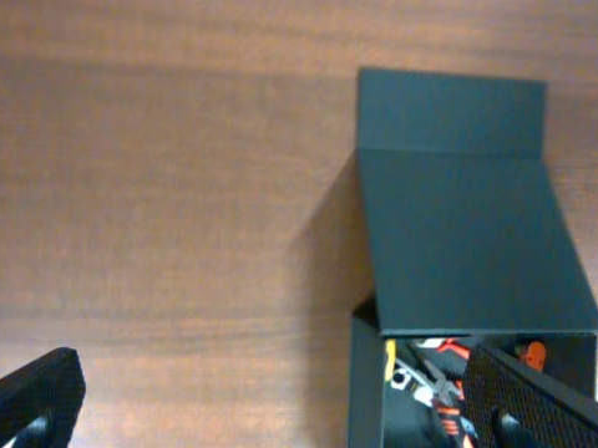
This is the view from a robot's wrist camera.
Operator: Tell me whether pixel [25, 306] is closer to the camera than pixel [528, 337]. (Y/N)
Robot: Y
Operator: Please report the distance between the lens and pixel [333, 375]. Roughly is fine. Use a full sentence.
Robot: The scene depth at pixel [333, 375] is 16 inches.
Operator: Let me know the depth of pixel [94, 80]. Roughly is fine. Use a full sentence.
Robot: The distance from the camera to pixel [94, 80] comes out to 14 inches.
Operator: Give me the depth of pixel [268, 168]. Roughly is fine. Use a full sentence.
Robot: Along the camera's viewing axis, pixel [268, 168] is 16 inches out.
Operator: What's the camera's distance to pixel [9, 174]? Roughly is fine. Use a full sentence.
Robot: Pixel [9, 174] has a depth from the camera of 14 inches.
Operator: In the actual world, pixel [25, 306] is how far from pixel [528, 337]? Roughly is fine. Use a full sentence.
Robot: A string stretched from pixel [25, 306] to pixel [528, 337] would measure 20 inches.
